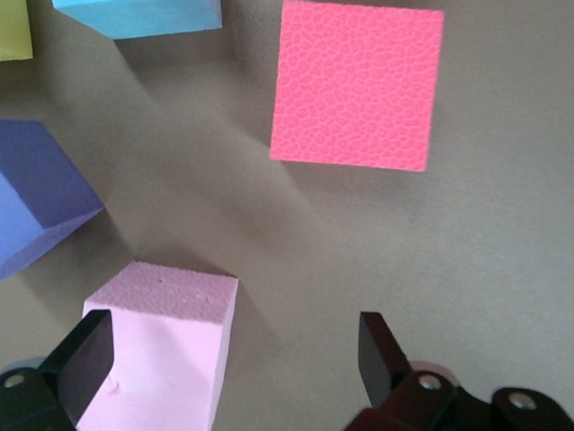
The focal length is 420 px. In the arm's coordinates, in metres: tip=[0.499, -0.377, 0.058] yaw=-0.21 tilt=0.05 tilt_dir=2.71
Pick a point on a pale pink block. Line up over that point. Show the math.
Pale pink block: at (167, 345)
Going straight down, the gripper lands at: (249, 280)
Offset right in the picture ≈ -0.029 m
Offset up in the picture ≈ -0.007 m
Picture right, in the arm's axes = (cos(yaw), sin(yaw)) = (cos(-0.21), sin(-0.21)) = (0.978, -0.208)
Picture up, in the arm's axes = (-sin(yaw), cos(yaw)) = (0.208, 0.978)
Move = offset right × picture right + offset up × picture up = -0.029 × (0.978, -0.208) + (-0.007) × (0.208, 0.978) = (-0.030, -0.001) m
Goal = tip + move = (0.499, -0.377) + (-0.030, -0.001) = (0.469, -0.378) m
Distance to move = √((-0.030)² + (-0.001)²) = 0.030 m
Already lined up (within 0.02 m)? 0.030 ≥ 0.02, so no
